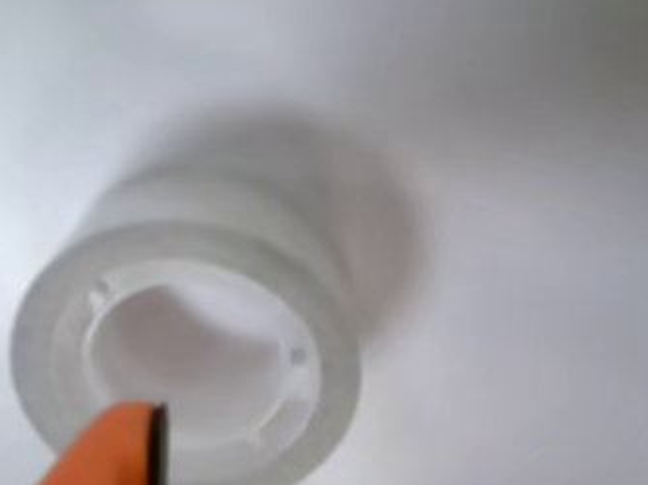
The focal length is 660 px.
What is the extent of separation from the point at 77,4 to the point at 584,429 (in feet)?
0.319

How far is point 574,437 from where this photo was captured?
11.2 centimetres

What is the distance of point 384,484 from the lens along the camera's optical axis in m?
0.114

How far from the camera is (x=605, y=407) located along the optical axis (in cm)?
11.0

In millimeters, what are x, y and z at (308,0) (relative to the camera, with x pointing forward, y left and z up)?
(81, 2, 29)

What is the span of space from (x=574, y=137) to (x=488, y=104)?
1.2 cm

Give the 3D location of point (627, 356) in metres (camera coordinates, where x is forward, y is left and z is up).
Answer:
(0.106, -0.045, -0.017)

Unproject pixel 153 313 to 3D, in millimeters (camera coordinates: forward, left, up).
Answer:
(92, 24, -10)

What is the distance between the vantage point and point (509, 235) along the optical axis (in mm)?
96

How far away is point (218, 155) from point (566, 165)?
0.149ft

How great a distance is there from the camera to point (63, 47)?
0.265 ft

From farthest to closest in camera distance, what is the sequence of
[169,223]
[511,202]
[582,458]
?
[582,458]
[511,202]
[169,223]

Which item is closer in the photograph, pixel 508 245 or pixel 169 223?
pixel 169 223

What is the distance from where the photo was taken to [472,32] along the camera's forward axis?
0.084m

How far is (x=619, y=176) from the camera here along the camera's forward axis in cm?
9.4

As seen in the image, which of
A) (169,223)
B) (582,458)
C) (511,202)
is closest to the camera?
(169,223)

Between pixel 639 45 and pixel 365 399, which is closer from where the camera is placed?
pixel 639 45

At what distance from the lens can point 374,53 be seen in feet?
0.276

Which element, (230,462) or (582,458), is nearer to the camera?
(230,462)

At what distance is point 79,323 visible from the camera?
7.7 centimetres

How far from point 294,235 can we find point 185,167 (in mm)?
17

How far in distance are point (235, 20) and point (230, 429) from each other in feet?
0.174

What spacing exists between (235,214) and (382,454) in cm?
5.1
